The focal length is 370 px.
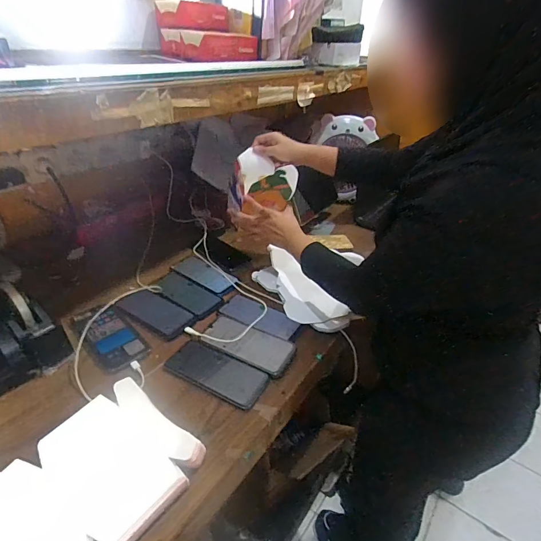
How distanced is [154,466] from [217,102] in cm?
61.1

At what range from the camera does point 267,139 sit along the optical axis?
78.7 cm

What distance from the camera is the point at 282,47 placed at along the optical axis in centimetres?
92.8

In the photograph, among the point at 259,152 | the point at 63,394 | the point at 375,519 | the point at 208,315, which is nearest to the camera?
the point at 63,394

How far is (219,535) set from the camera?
0.791 metres

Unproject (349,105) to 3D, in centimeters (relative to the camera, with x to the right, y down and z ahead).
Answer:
(24.1, -50.2, 112.3)

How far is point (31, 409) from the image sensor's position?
526mm

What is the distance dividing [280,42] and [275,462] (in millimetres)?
1080

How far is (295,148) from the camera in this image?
0.784 m

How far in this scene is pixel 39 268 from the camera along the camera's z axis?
31.85 inches

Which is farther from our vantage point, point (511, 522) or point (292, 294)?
point (511, 522)

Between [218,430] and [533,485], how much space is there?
124.5cm

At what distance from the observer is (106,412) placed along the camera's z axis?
516 millimetres

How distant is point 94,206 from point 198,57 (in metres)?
0.436

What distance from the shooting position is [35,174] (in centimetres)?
80.5

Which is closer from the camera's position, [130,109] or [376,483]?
[130,109]

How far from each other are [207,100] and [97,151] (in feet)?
1.200

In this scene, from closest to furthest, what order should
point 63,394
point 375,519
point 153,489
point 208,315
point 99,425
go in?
point 153,489 < point 99,425 < point 63,394 < point 208,315 < point 375,519

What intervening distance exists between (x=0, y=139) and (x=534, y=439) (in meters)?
1.653

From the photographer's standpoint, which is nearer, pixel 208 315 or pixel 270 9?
pixel 208 315

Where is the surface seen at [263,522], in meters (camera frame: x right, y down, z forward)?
(-0.017, 0.634, 0.928)

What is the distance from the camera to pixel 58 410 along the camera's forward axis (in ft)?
1.734

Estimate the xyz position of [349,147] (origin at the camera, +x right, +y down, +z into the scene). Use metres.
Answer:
(0.250, -0.389, 1.164)
